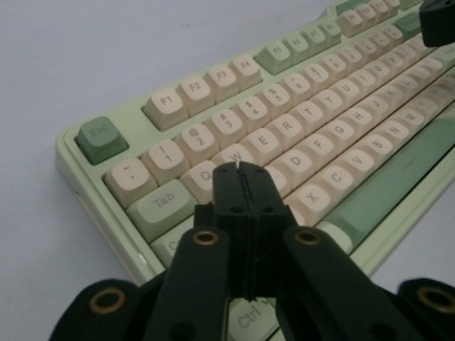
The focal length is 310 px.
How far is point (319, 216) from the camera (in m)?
0.14
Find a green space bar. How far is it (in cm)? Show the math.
Location: (356, 216)
Endpoints: (382, 166), (407, 191)
Size in pixels = √((407 - 382)² + (191 - 166)²) = 35 px
Physical size ≈ 1.7 cm
Depth = focal length · physical size / size in pixels = 310 · 1.7 / 35 = 15.1 cm
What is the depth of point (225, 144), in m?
0.16
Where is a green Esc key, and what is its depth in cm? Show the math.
Location: (101, 141)
Endpoints: (88, 121), (110, 156)
Size in pixels = √((110 - 88)² + (156 - 121)²) = 41 px
Physical size ≈ 1.9 cm
Depth = focal length · physical size / size in pixels = 310 · 1.9 / 41 = 14.4 cm
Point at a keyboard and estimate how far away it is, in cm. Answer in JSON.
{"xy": [364, 111], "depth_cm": 18.2}
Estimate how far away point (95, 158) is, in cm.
14.3
